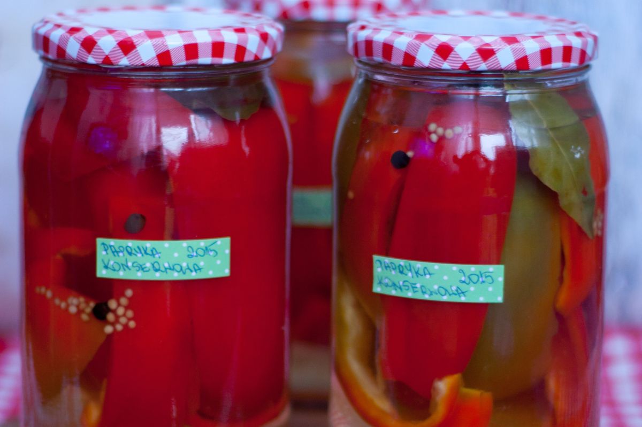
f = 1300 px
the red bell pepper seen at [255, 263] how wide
3.7 cm
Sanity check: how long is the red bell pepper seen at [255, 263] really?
10.4 cm
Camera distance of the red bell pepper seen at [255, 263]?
44.9 cm
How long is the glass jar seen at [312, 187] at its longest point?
14.9 cm
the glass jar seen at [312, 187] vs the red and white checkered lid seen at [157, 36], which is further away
the glass jar
